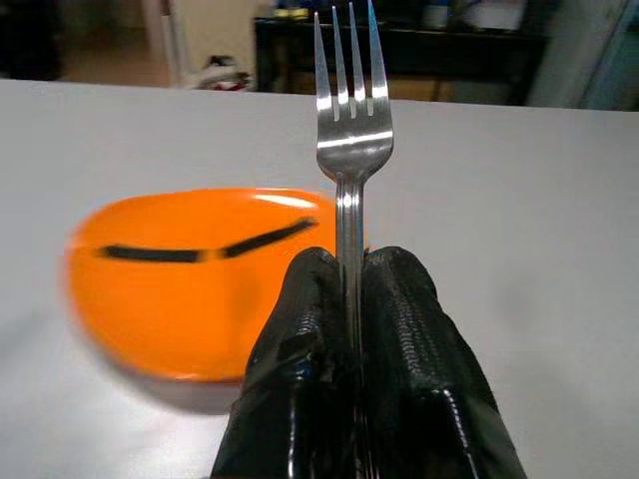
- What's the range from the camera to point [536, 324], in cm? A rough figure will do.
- Approximately 27 centimetres.
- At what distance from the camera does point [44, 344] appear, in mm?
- Approximately 238 millimetres.
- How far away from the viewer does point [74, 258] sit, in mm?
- Approximately 288 millimetres.
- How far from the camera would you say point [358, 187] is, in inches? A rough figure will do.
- Approximately 4 inches.
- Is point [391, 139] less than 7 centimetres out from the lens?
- No.
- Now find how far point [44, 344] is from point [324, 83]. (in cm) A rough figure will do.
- Approximately 23 centimetres.
